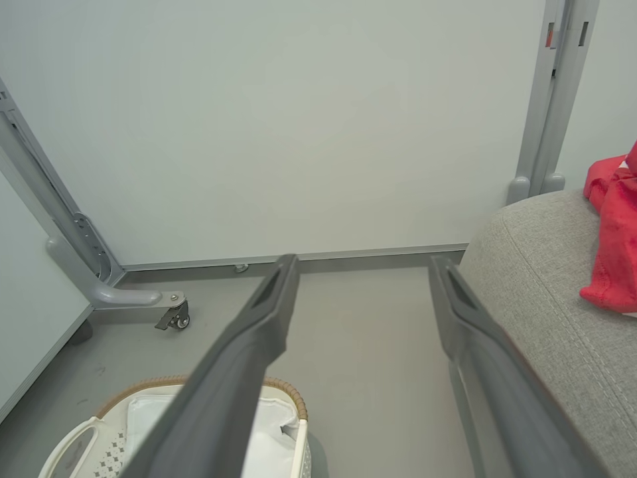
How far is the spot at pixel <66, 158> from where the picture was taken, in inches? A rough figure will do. 28 inches
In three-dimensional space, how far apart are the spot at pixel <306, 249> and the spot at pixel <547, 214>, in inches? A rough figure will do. 21 inches
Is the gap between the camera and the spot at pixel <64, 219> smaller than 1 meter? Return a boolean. True
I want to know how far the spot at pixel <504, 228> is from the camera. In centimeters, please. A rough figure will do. 35 centimeters
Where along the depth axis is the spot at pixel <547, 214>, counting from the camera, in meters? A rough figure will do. 0.33 meters
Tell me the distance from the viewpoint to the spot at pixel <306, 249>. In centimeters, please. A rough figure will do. 77 centimeters
